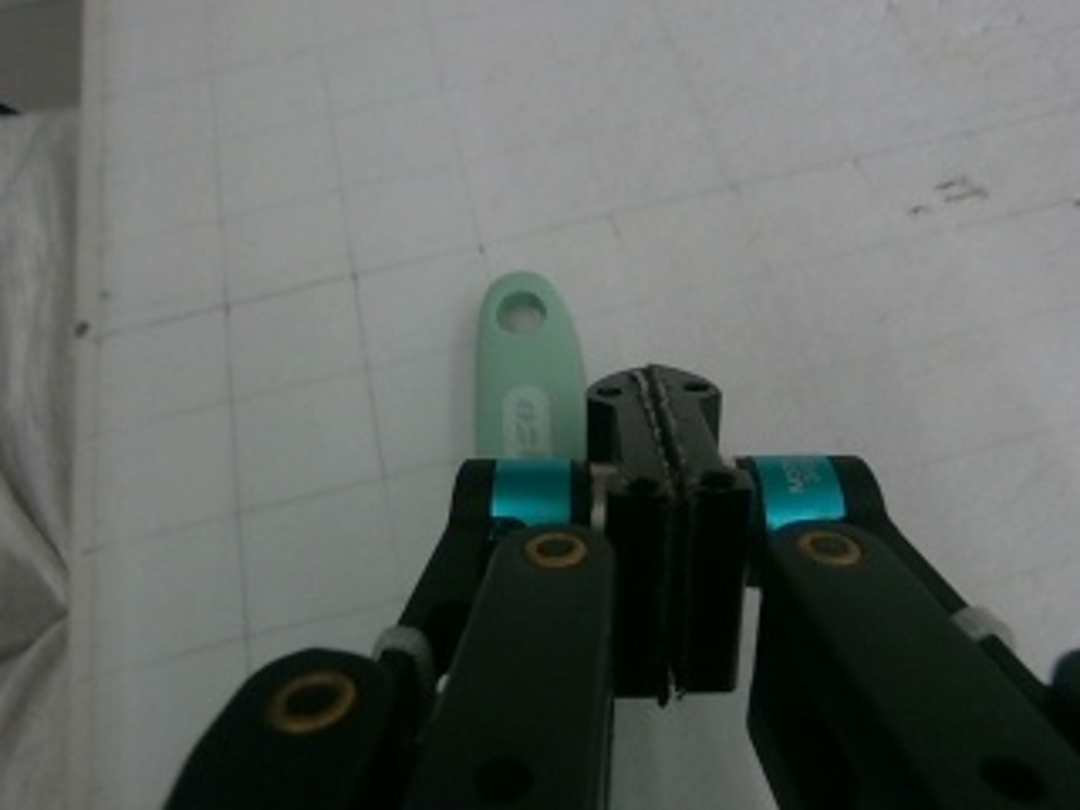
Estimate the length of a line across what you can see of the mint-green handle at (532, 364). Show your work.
True span ≈ 1.8 cm
Opposite edges: (477, 364), (582, 364)
Span in the image = 582 − 477 = 105 px
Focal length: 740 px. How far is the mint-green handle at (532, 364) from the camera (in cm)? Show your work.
Depth = focal length × true span / span in the image = 740 × 1.8 / 105 = 12.7 cm
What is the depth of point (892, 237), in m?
0.130
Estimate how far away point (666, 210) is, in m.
0.136
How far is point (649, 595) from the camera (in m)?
0.075
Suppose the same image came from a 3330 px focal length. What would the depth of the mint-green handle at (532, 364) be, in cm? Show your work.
Depth = focal length × true span / span in the image = 3330 × 1.8 / 105 = 57.1 cm
